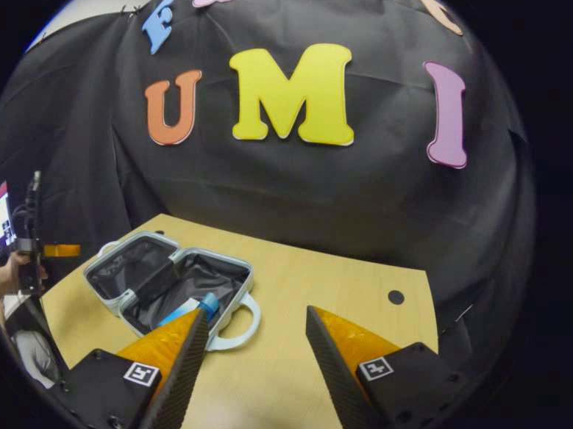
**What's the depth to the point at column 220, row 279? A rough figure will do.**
58 centimeters.

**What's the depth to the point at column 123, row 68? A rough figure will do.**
67 centimeters.

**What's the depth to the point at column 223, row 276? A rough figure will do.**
59 centimeters.

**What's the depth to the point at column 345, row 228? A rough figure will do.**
66 centimeters.

